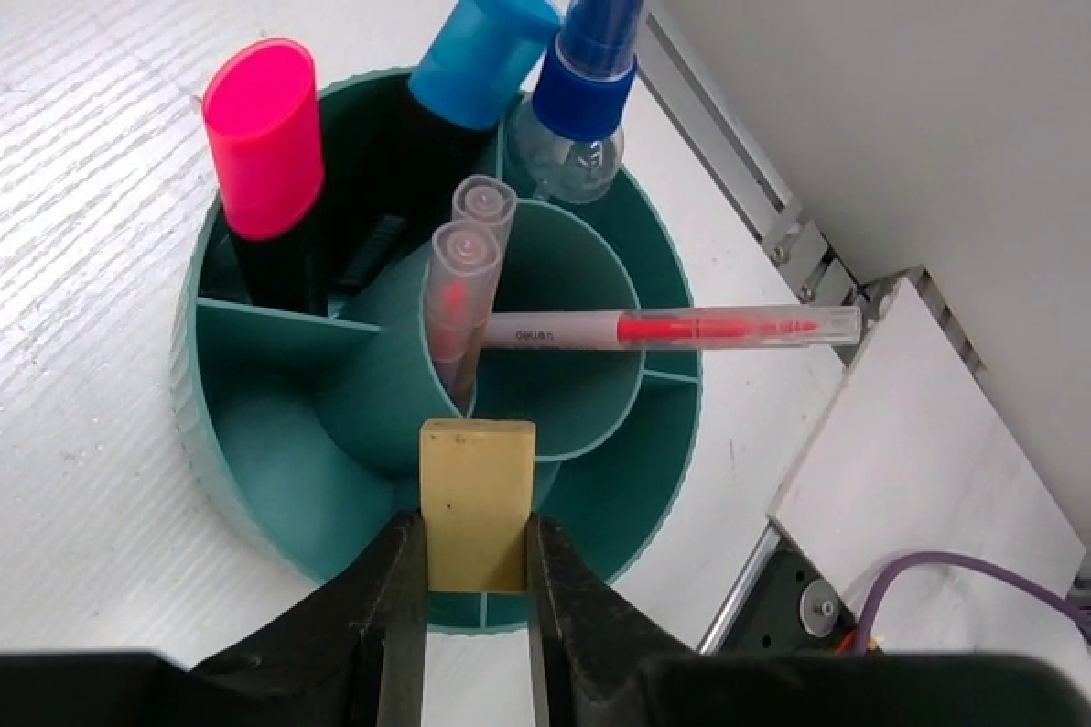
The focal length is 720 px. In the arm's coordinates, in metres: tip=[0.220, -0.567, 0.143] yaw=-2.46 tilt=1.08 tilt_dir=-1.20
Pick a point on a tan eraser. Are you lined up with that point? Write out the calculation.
Tan eraser: pixel (480, 495)
Going straight down, the gripper lands at: (482, 527)
Offset right in the image ≈ -0.005 m
Offset up in the image ≈ 0.007 m
Image right, in the arm's axes = (cos(yaw), sin(yaw)) = (cos(-2.46), sin(-2.46)) = (-0.777, -0.630)
Image up, in the arm's axes = (-sin(yaw), cos(yaw)) = (0.630, -0.777)
Move = offset right × image right + offset up × image up = -0.005 × (-0.777, -0.630) + 0.007 × (0.630, -0.777) = (0.008, -0.002) m
Goal = tip + move = (0.220, -0.567) + (0.008, -0.002) = (0.228, -0.569) m
Distance to move = √(0.008² + (-0.002)²) = 0.008 m
Lined up (within 0.02 m)? 0.008 < 0.02, so yes
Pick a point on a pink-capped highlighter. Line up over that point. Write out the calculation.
Pink-capped highlighter: pixel (264, 140)
Going straight down, the gripper lands at: (482, 527)
Offset right in the image ≈ -0.047 m
Offset up in the image ≈ 0.070 m
Image right, in the arm's axes = (cos(yaw), sin(yaw)) = (cos(-2.46), sin(-2.46)) = (-0.777, -0.630)
Image up, in the arm's axes = (-sin(yaw), cos(yaw)) = (0.630, -0.777)
Move = offset right × image right + offset up × image up = -0.047 × (-0.777, -0.630) + 0.070 × (0.630, -0.777) = (0.081, -0.025) m
Goal = tip + move = (0.220, -0.567) + (0.081, -0.025) = (0.301, -0.592) m
Distance to move = √(0.081² + (-0.025)²) = 0.085 m
Lined up already (within 0.02 m)? 0.085 ≥ 0.02, so no
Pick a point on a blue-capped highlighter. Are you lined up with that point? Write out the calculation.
Blue-capped highlighter: pixel (480, 57)
Going straight down, the gripper lands at: (482, 527)
Offset right in the image ≈ 0.003 m
Offset up in the image ≈ 0.111 m
Image right, in the arm's axes = (cos(yaw), sin(yaw)) = (cos(-2.46), sin(-2.46)) = (-0.777, -0.630)
Image up, in the arm's axes = (-sin(yaw), cos(yaw)) = (0.630, -0.777)
Move = offset right × image right + offset up × image up = 0.003 × (-0.777, -0.630) + 0.111 × (0.630, -0.777) = (0.068, -0.088) m
Goal = tip + move = (0.220, -0.567) + (0.068, -0.088) = (0.288, -0.655) m
Distance to move = √(0.068² + (-0.088)²) = 0.111 m
Lined up (within 0.02 m)? 0.111 ≥ 0.02, so no
